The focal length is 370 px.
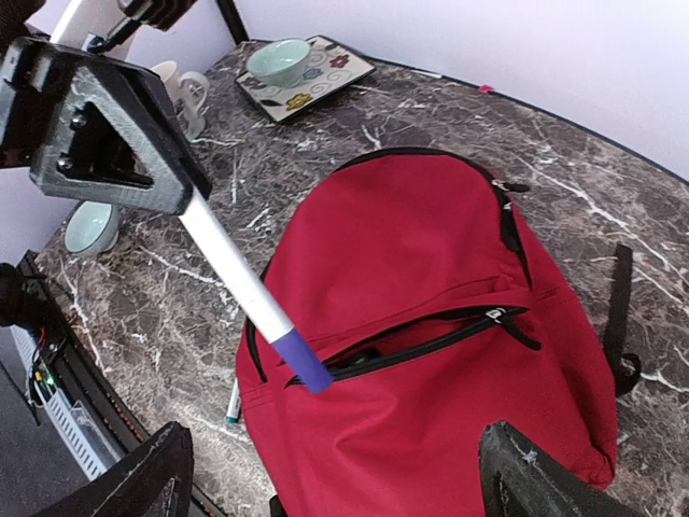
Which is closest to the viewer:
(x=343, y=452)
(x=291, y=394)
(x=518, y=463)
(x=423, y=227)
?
(x=518, y=463)

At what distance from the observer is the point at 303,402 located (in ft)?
0.897

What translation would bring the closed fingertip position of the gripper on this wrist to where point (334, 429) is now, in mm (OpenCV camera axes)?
(0, 72, 157)

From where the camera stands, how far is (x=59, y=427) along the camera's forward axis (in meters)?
0.406

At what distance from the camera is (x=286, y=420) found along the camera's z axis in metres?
0.283

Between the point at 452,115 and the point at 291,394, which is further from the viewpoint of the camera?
the point at 452,115

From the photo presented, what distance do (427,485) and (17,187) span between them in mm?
835

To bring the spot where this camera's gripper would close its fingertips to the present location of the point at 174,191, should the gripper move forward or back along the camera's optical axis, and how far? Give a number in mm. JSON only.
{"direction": "forward", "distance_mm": 43}

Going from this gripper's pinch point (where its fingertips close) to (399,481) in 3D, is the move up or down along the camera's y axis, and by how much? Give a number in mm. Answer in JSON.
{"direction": "down", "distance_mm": 107}

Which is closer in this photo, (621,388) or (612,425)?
(612,425)

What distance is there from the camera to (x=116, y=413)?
0.408 meters

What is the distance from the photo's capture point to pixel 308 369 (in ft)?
0.498

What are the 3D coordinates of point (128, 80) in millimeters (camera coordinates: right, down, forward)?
(-99, -86, 144)

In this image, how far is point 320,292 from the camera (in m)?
0.342

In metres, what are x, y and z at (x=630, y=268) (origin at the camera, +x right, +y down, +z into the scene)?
(0.366, 0.012, 0.355)

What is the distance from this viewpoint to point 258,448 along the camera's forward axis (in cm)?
31.6

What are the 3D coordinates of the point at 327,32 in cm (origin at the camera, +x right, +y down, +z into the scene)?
(-1.4, -47.0, 67.0)

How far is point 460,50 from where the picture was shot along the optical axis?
530 millimetres

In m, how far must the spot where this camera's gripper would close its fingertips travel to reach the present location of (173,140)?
0.139

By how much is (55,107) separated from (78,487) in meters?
0.507

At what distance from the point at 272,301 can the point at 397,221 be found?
0.233 metres

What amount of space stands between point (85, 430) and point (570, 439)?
57.1 centimetres

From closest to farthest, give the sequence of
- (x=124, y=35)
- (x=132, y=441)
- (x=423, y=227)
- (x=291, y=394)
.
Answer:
(x=124, y=35) → (x=291, y=394) → (x=423, y=227) → (x=132, y=441)

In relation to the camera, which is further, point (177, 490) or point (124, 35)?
point (124, 35)

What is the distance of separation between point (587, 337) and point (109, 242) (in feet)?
2.179

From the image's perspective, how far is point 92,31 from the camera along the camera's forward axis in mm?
130

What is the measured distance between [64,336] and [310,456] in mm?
469
